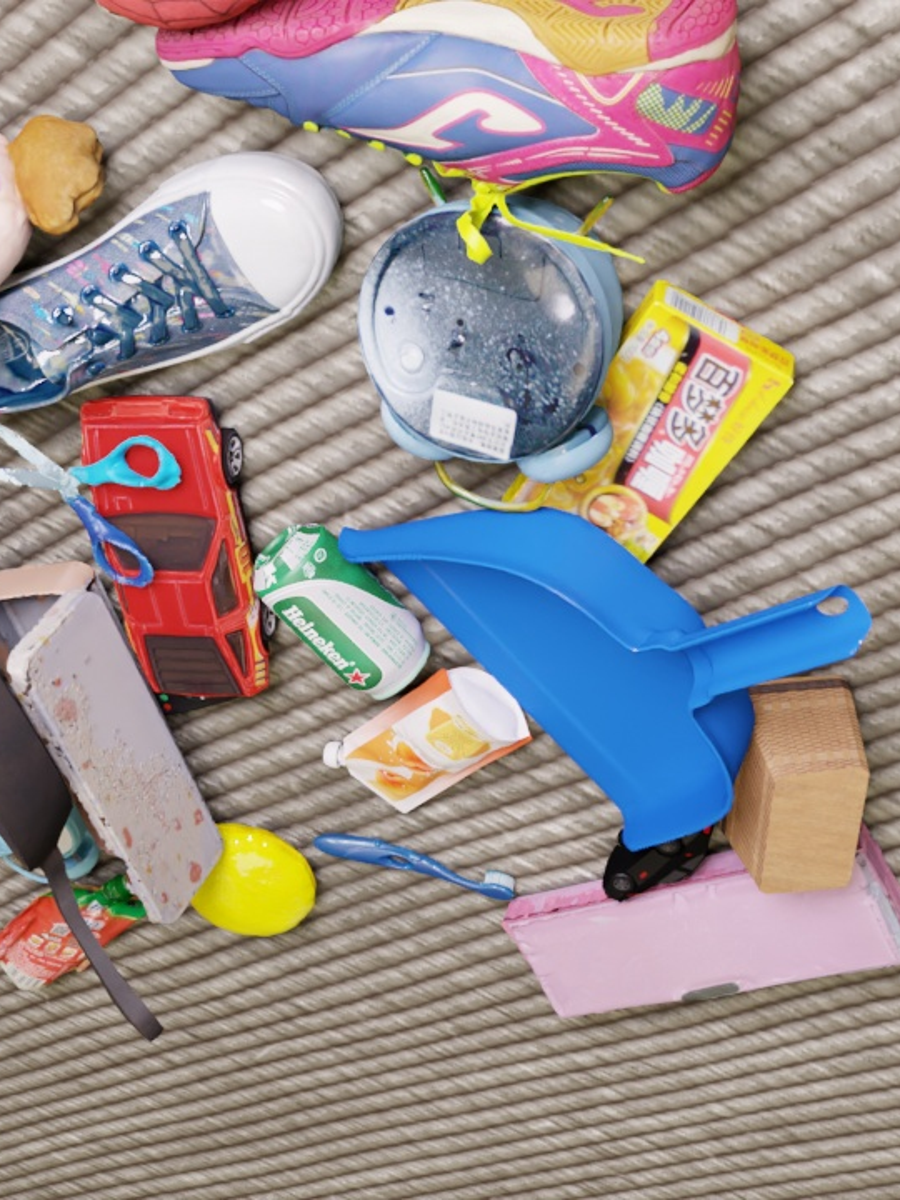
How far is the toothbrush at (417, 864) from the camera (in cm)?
97.4
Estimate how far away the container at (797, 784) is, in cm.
81.7
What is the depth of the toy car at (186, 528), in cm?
83.7
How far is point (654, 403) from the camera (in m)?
0.73
